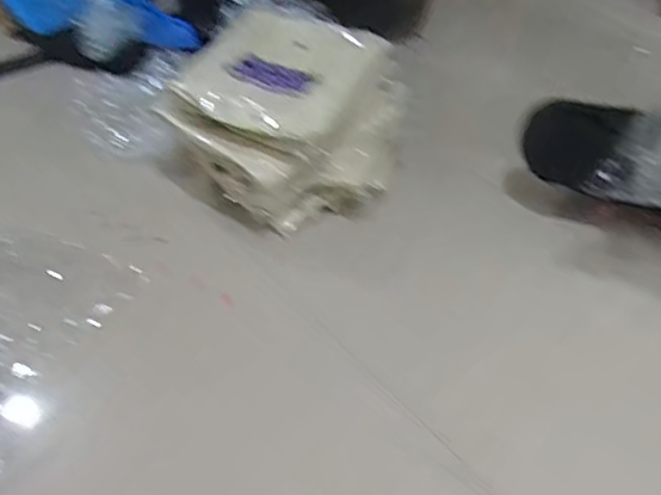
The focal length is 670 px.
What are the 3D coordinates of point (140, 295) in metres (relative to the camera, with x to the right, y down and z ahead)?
(-0.267, 0.067, 0.948)

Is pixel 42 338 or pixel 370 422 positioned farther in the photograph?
pixel 42 338

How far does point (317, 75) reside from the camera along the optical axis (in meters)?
1.019

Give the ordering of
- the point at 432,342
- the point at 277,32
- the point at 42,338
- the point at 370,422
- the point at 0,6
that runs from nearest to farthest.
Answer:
1. the point at 370,422
2. the point at 42,338
3. the point at 432,342
4. the point at 277,32
5. the point at 0,6

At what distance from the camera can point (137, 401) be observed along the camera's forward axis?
2.658ft

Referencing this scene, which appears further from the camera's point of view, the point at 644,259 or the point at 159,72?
the point at 159,72

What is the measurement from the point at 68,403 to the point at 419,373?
1.500ft

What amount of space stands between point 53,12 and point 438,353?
3.449ft

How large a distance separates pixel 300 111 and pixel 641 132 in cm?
45.0

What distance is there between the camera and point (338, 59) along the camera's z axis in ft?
3.416

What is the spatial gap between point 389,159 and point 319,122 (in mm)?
170

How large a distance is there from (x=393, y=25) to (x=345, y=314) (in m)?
0.632

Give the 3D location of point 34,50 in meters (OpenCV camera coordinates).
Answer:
(-0.639, -0.424, 1.458)

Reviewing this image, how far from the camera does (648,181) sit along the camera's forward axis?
2.712ft

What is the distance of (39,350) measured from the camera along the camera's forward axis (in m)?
0.839

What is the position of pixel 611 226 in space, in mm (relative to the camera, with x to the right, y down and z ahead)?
(425, -32, 1013)

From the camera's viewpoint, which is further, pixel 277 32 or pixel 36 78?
pixel 36 78

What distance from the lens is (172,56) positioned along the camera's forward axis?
1.207 meters

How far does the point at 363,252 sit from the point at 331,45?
1.077ft

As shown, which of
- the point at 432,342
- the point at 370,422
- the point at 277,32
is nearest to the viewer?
the point at 370,422

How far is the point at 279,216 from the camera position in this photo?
1.004 meters

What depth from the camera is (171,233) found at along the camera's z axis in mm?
1030

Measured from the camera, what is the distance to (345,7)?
1262mm
